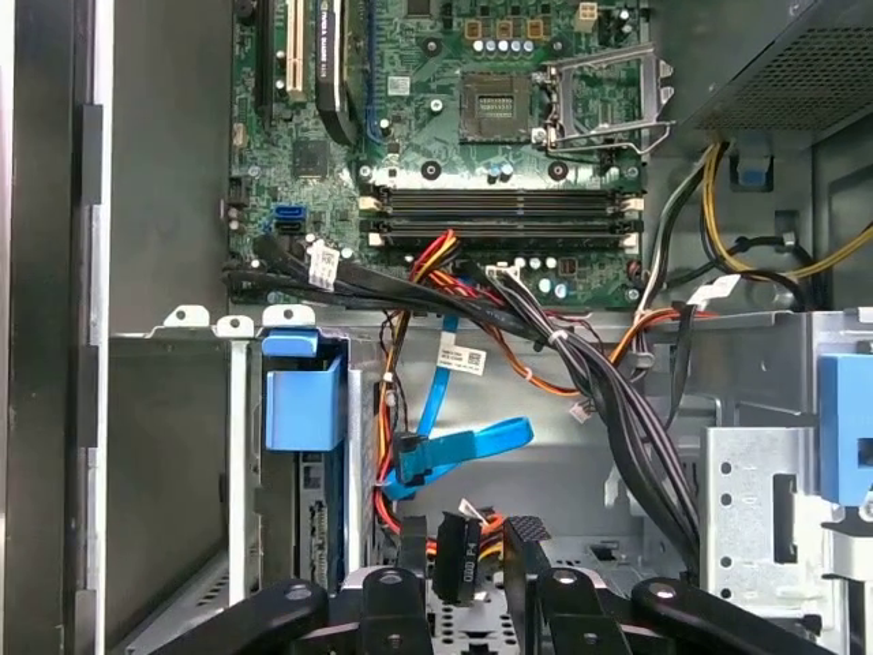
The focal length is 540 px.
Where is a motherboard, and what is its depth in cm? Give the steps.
Location: (398, 122)
Edge pixels: (232, 135), (643, 157)
Span in the image = √((643 - 232)² + (157 - 135)²) = 412 px
True span ≈ 24.3 cm
Distance = focal length · true span / span in the image = 540 · 24.3 / 412 = 31.8 cm
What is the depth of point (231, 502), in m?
0.18
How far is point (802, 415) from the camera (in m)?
0.17
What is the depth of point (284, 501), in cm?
18.3
